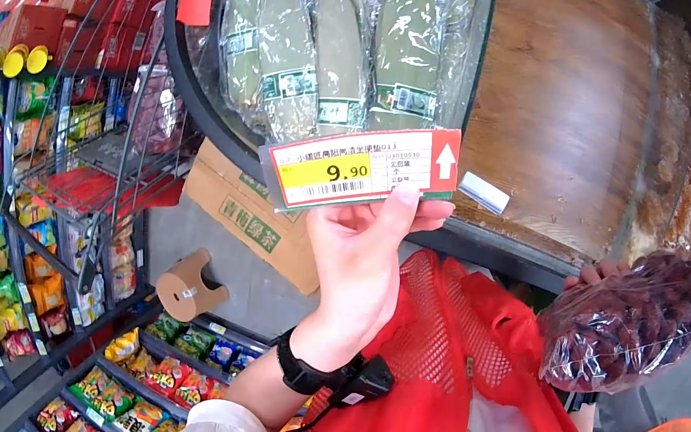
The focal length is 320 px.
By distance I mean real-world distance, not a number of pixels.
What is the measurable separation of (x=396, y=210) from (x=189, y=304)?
56.75 inches

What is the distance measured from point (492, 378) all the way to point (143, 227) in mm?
1789

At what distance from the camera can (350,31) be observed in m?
0.48

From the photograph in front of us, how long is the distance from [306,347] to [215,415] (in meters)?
0.12

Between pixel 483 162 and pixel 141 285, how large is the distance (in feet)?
6.04

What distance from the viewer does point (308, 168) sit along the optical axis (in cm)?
16.1

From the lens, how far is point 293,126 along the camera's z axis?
526 millimetres

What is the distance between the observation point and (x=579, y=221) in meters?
0.52

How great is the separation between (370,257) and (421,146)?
64 mm

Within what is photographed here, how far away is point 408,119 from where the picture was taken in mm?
522

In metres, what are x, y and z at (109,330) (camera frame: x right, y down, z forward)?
(-1.399, 0.628, 1.400)

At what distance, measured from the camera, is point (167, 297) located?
134.5 centimetres

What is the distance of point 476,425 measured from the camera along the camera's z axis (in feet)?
0.72

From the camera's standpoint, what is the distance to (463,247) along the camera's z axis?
43.5 centimetres

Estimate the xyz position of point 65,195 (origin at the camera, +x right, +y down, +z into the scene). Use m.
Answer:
(-0.619, -0.076, 0.501)

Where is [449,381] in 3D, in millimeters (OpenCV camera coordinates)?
(106, 158, 268)

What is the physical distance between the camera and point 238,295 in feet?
5.17
